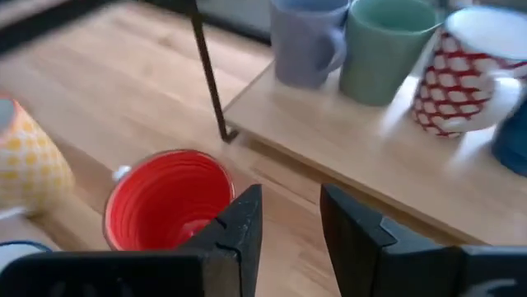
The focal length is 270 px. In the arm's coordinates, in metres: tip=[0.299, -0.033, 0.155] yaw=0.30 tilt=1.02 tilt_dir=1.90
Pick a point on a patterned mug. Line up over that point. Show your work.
Patterned mug: at (467, 96)
Where the gripper would land: (287, 284)
Gap right in the image ~ 0.167 m
Gap up in the image ~ 0.135 m
Image right, in the arm's axes = (cos(yaw), sin(yaw)) = (cos(0.30), sin(0.30)) = (0.955, 0.296)
Image up, in the arm's axes = (-sin(yaw), cos(yaw)) = (-0.296, 0.955)
Move = gap right * image right + gap up * image up = 0.167 * (0.955, 0.296) + 0.135 * (-0.296, 0.955) = (0.120, 0.178) m
Target = tip + move = (0.299, -0.033) + (0.120, 0.178) = (0.419, 0.145) m
Distance to move = sqrt(0.120**2 + 0.178**2) = 0.215 m
Lined up already (within 0.02 m)? 0.215 >= 0.02, so no
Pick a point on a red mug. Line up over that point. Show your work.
Red mug: at (173, 192)
Where the gripper would land: (287, 284)
Gap right in the image ~ -0.097 m
Gap up in the image ~ 0.061 m
Image right, in the arm's axes = (cos(yaw), sin(yaw)) = (cos(0.30), sin(0.30)) = (0.955, 0.296)
Image up, in the arm's axes = (-sin(yaw), cos(yaw)) = (-0.296, 0.955)
Move = gap right * image right + gap up * image up = -0.097 * (0.955, 0.296) + 0.061 * (-0.296, 0.955) = (-0.111, 0.030) m
Target = tip + move = (0.299, -0.033) + (-0.111, 0.030) = (0.188, -0.003) m
Distance to move = sqrt((-0.111)**2 + 0.030**2) = 0.115 m
Lined up already (within 0.02 m)? 0.115 >= 0.02, so no
